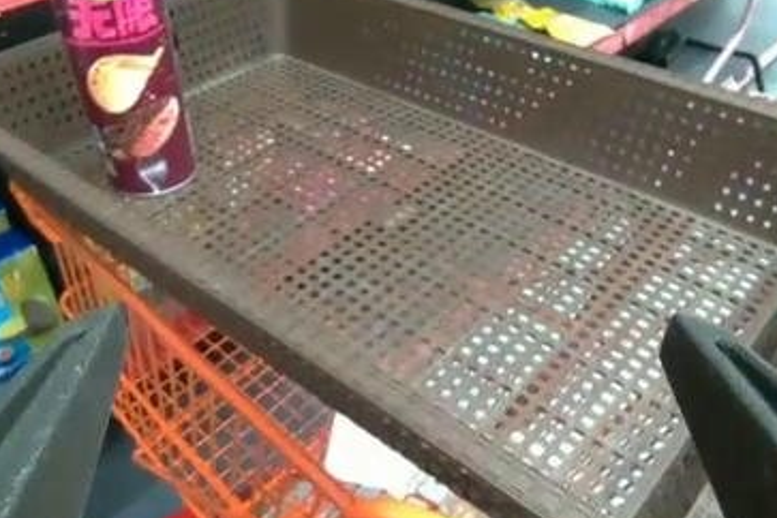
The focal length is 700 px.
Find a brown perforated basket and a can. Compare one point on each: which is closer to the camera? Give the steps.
Brown perforated basket: pixel (474, 195), depth ~ 51.4 cm
Can: pixel (108, 22), depth ~ 42.1 cm
Depths: 42.1 < 51.4
Closer: can
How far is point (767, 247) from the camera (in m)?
0.460
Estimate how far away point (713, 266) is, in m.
0.450
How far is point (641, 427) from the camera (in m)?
0.370
